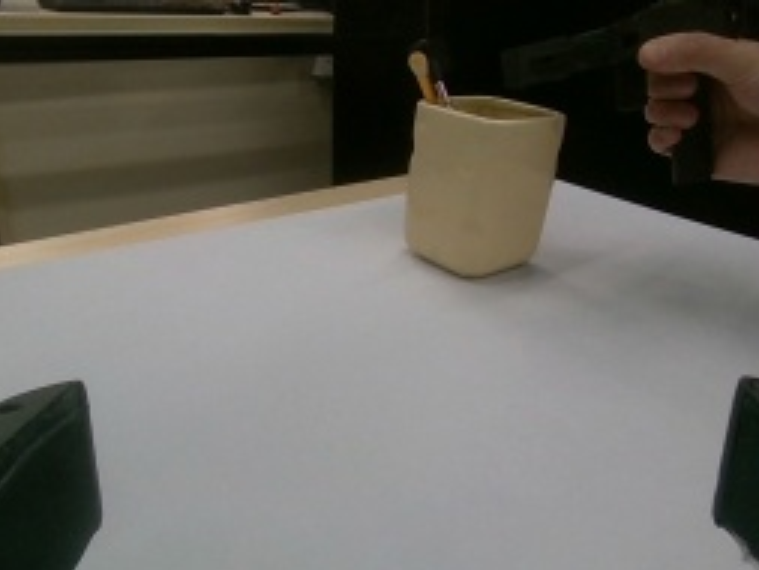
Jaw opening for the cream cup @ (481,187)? Probably around 9.8 cm.
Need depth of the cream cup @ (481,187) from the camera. The camera is 42.7 cm from the cream cup @ (481,187).
